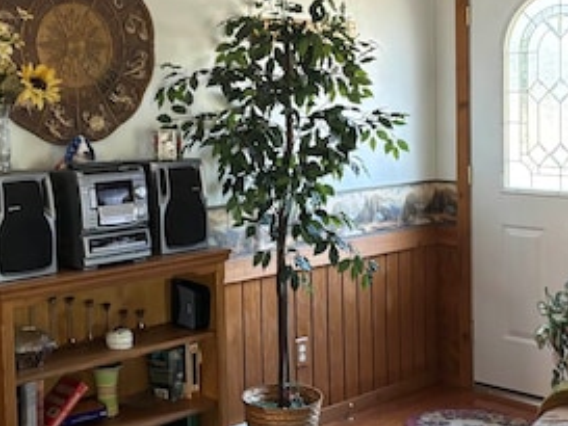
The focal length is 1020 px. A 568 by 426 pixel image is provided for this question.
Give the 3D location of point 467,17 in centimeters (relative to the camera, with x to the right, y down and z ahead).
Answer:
(87, -93, 483)

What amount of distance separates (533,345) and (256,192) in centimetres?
174

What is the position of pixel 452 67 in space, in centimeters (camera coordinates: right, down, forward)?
(81, -70, 491)

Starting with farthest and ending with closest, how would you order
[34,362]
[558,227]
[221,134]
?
[558,227]
[221,134]
[34,362]

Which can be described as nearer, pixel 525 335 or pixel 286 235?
pixel 286 235

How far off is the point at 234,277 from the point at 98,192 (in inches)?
38.3

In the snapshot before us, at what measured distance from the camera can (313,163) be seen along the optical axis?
150 inches

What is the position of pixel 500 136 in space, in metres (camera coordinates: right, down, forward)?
(1.01, -0.36, 4.75)

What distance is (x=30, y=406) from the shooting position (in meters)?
3.28

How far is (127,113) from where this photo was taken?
3689 millimetres

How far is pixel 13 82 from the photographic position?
3.17m

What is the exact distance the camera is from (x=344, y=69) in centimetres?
384

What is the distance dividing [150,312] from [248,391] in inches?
23.2

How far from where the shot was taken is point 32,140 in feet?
11.3

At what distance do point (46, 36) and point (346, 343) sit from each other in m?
2.01

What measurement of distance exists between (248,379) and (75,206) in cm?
133

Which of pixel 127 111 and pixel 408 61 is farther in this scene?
pixel 408 61

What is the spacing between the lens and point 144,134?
3776 millimetres

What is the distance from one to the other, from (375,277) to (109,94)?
1.71m

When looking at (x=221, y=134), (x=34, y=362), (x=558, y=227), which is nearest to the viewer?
(x=34, y=362)

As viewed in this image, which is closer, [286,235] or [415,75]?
[286,235]

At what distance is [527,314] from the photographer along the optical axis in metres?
4.74

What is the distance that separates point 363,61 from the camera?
4074mm
